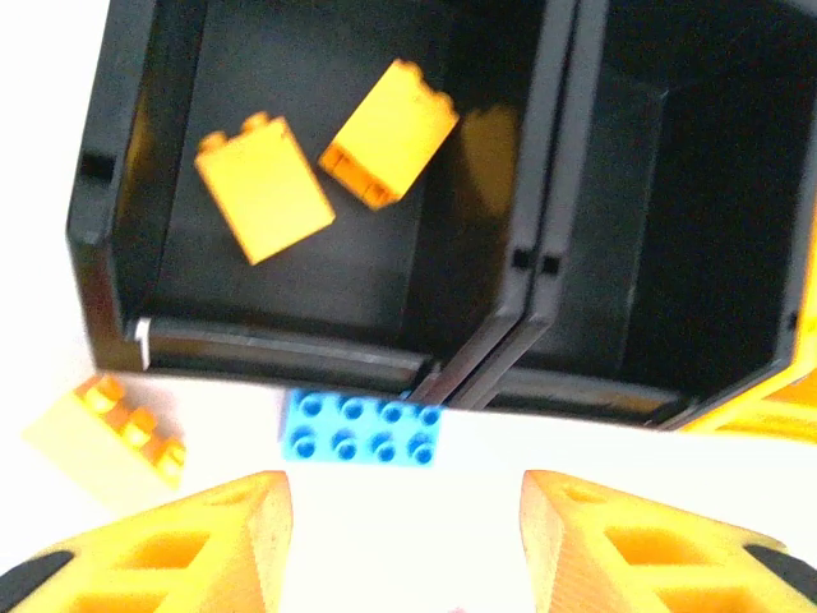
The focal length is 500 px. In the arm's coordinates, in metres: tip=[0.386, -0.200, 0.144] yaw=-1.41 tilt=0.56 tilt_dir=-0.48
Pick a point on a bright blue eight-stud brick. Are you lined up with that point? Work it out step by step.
Bright blue eight-stud brick: pixel (361, 428)
Going straight down, the gripper lands at: (308, 399)
Error right in the image ≈ 0.021 m
Error up in the image ≈ -0.014 m
Image right, in the arm's axes = (cos(yaw), sin(yaw)) = (cos(-1.41), sin(-1.41)) = (0.160, -0.987)
Image up, in the arm's axes = (-sin(yaw), cos(yaw)) = (0.987, 0.160)
Move = error right · image right + error up · image up = 0.021 · (0.160, -0.987) + (-0.014) · (0.987, 0.160) = (-0.010, -0.023) m
Goal = tip + move = (0.386, -0.200) + (-0.010, -0.023) = (0.376, -0.223) m
Length of the move = √((-0.010)² + (-0.023)²) = 0.025 m
Lined up (within 0.02 m)? 0.025 ≥ 0.02, so no
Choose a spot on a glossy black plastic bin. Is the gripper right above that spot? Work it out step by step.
Glossy black plastic bin: pixel (107, 153)
Going straight down, the gripper lands at: (308, 399)
Error right in the image ≈ -0.055 m
Error up in the image ≈ 0.071 m
Image right, in the arm's axes = (cos(yaw), sin(yaw)) = (cos(-1.41), sin(-1.41)) = (0.160, -0.987)
Image up, in the arm's axes = (-sin(yaw), cos(yaw)) = (0.987, 0.160)
Move = error right · image right + error up · image up = -0.055 · (0.160, -0.987) + 0.071 · (0.987, 0.160) = (0.061, 0.066) m
Goal = tip + move = (0.386, -0.200) + (0.061, 0.066) = (0.447, -0.134) m
Length of the move = √(0.061² + 0.066²) = 0.090 m
Lined up (within 0.02 m)? 0.090 ≥ 0.02, so no
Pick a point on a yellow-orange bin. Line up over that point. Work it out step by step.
Yellow-orange bin: pixel (765, 408)
Going straight down, the gripper lands at: (308, 399)
Error right in the image ≈ 0.206 m
Error up in the image ≈ -0.014 m
Image right, in the arm's axes = (cos(yaw), sin(yaw)) = (cos(-1.41), sin(-1.41)) = (0.160, -0.987)
Image up, in the arm's axes = (-sin(yaw), cos(yaw)) = (0.987, 0.160)
Move = error right · image right + error up · image up = 0.206 · (0.160, -0.987) + (-0.014) · (0.987, 0.160) = (0.019, -0.206) m
Goal = tip + move = (0.386, -0.200) + (0.019, -0.206) = (0.405, -0.406) m
Length of the move = √(0.019² + (-0.206)²) = 0.207 m
Lined up before the move (within 0.02 m)? 0.207 ≥ 0.02, so no
